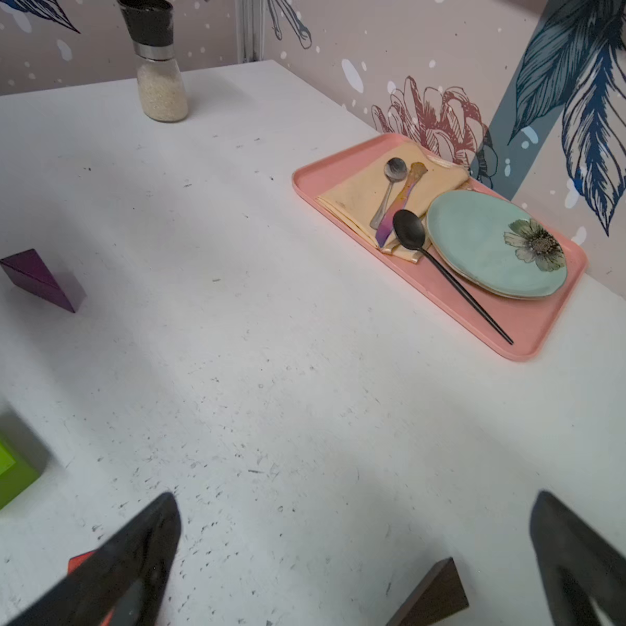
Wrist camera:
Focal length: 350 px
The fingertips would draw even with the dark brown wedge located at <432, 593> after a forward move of 2.4 inches.
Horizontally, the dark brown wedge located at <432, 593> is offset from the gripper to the right.
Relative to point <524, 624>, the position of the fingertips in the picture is higher.
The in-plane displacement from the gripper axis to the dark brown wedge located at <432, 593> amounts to 1.8 inches to the right and 6.3 inches down.
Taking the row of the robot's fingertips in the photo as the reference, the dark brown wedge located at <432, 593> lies below it.
